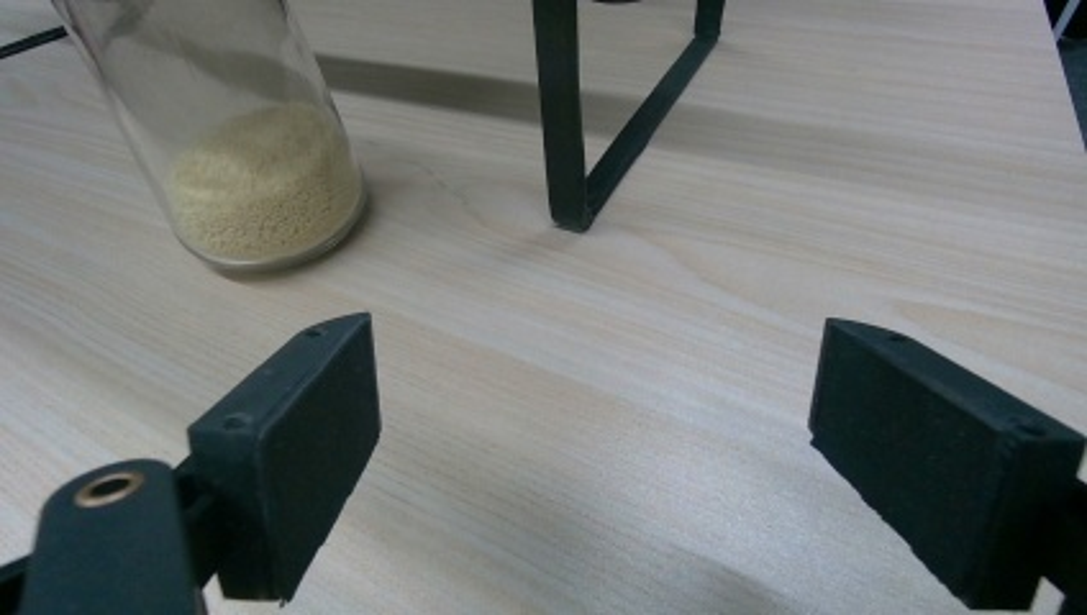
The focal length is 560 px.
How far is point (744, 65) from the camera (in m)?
0.217
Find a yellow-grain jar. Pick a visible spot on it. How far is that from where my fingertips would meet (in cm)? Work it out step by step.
Where the fingertips would meet: pixel (586, 339), depth ≈ 11.2 cm
Yellow-grain jar: pixel (244, 142), depth ≈ 12.6 cm
Forward = object depth - fingertip depth = 12.6 - 11.2 = 1.4 cm
Right of the fingertips ≈ -7.6 cm
Down from the fingertips ≈ -4.4 cm
Distance = √(forward² + right² + down²) = √(1.4² + (-7.6)² + (-4.4)²) = 8.9 cm
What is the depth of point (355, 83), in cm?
23.8
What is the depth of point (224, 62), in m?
0.117
